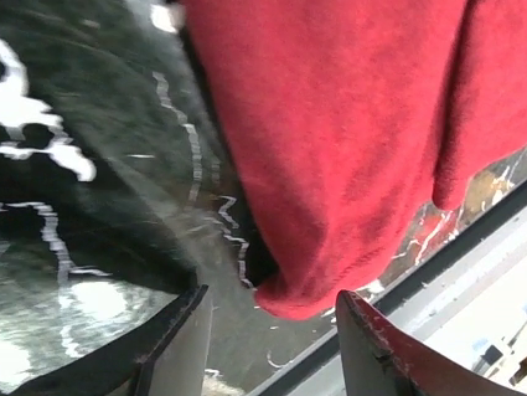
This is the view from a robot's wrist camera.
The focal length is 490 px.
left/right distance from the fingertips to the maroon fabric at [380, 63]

Right 2.6 centimeters

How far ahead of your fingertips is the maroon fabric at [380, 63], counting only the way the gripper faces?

2.4 centimeters

